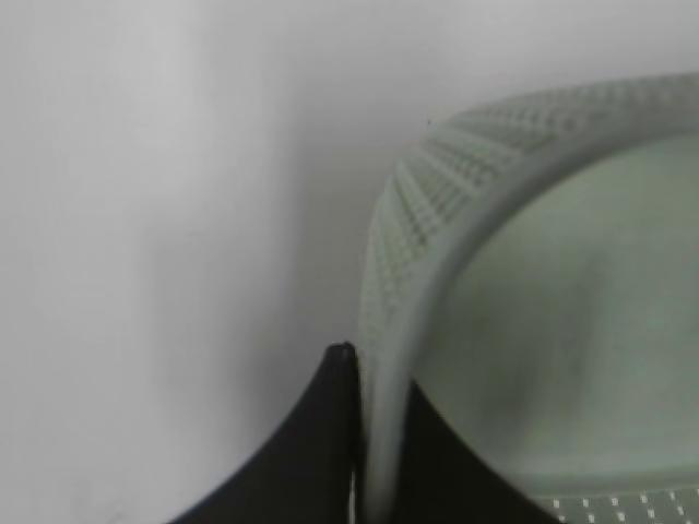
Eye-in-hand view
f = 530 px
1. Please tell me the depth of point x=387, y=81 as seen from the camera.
Approximately 18.0cm.
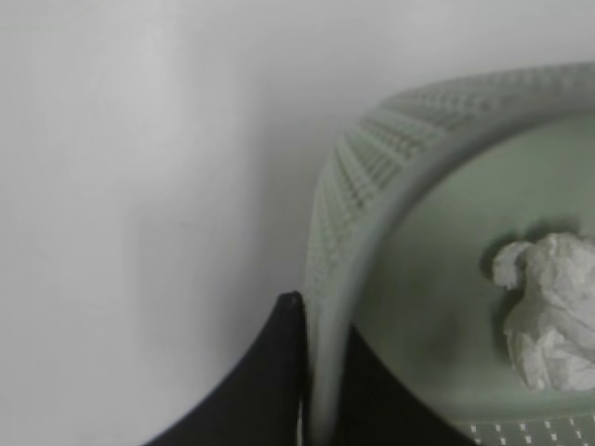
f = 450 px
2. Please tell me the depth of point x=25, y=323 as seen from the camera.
Approximately 20.5cm.
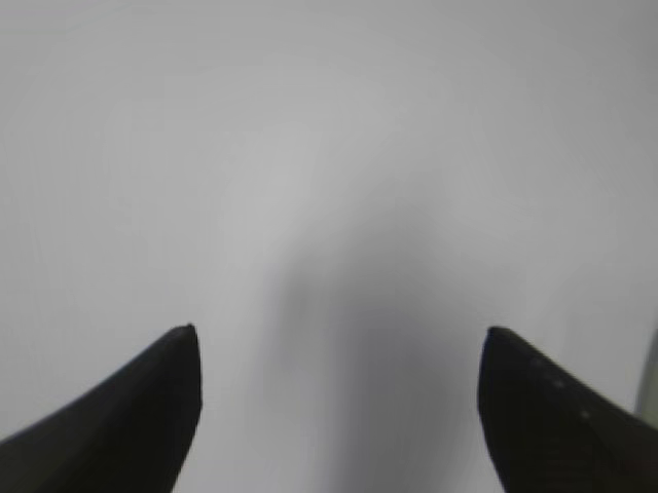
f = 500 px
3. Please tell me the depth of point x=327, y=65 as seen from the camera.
Approximately 32.6cm.
